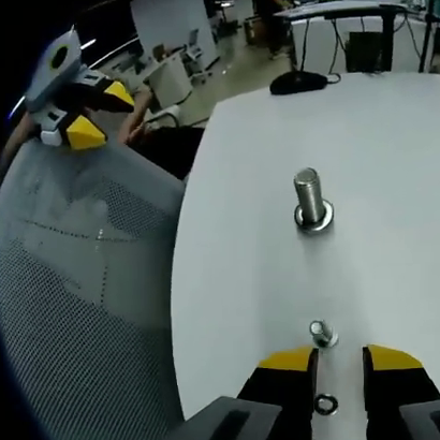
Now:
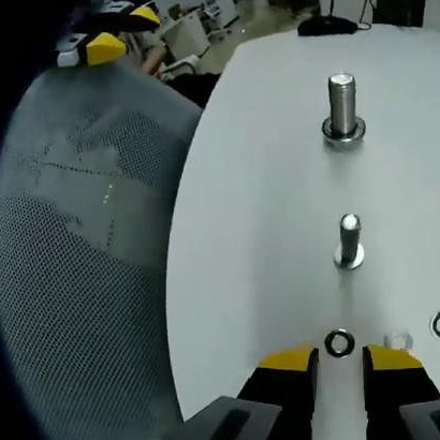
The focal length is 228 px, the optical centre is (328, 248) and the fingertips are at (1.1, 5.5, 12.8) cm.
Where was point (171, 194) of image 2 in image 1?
[164, 267]
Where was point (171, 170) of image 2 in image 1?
[162, 243]
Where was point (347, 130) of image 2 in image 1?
[317, 219]
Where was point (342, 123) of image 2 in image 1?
[312, 214]
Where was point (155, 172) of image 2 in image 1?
[147, 247]
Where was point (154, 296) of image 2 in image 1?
[153, 351]
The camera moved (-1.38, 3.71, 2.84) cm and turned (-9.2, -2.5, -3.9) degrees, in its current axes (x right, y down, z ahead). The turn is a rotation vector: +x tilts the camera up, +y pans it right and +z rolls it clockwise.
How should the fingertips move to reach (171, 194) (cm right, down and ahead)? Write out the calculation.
Match in image 1: (164, 267)
Lens distortion: too large to triangulate
Depth by eye ≈ 21.5 cm
Right of the camera ≈ -18.5 cm
Down from the camera ≈ -6.3 cm
From the fingertips = (right, down, depth) − fingertips = (-18.5, -6.3, 21.5) − (1.1, 5.5, 12.8) = (-19.6, -11.8, 8.7) cm
Would closing now pinch that exact spot? no
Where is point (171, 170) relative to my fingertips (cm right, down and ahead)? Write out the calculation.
Match in image 1: (162, 243)
Lens distortion: too large to triangulate
Depth by eye ≈ 21.4 cm
Right of the camera ≈ -19.0 cm
Down from the camera ≈ -9.5 cm
From the fingertips = (right, down, depth) − fingertips = (-19.0, -9.5, 21.4) − (1.1, 5.5, 12.8) = (-20.1, -15.0, 8.6) cm
Would closing now pinch that exact spot? no
